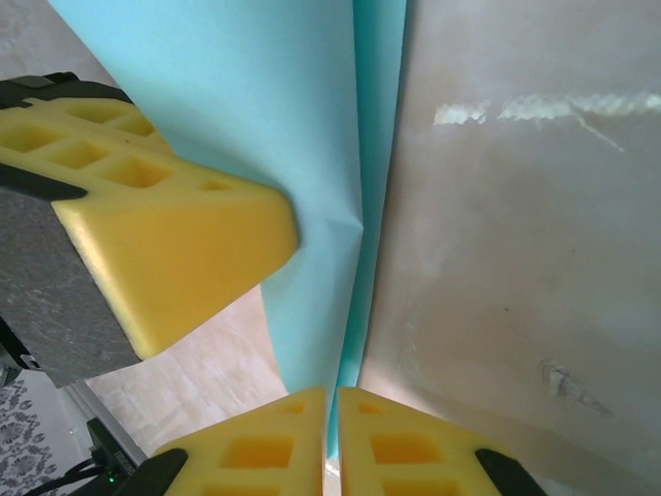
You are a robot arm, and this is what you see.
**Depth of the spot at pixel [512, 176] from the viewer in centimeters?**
6.9 cm.

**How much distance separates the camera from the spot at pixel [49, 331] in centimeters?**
6.8 cm.

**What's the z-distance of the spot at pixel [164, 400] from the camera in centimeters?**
24.1 cm.

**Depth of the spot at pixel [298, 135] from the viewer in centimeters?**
7.1 cm.

